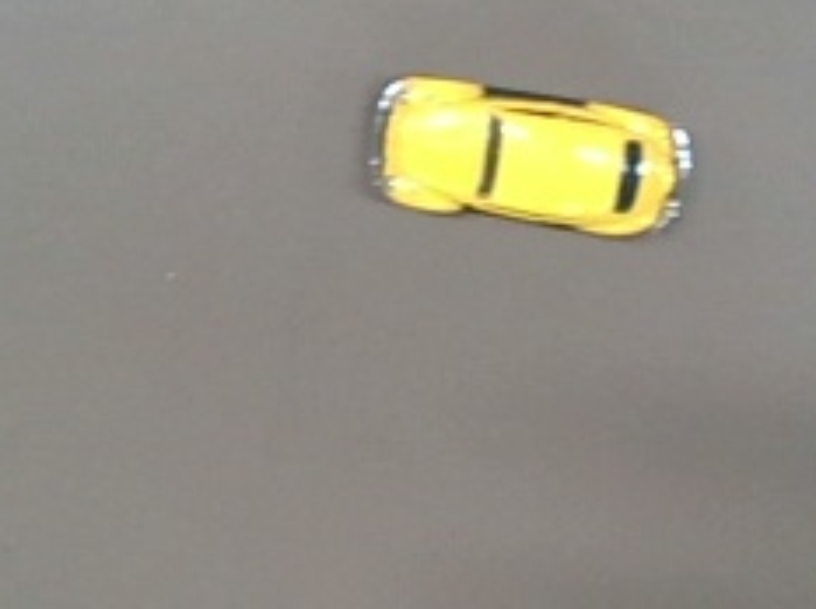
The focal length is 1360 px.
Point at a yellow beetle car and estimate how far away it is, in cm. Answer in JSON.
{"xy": [460, 145], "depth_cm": 48.3}
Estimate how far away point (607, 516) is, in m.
0.538
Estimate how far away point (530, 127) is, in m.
0.478
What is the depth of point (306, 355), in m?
0.525
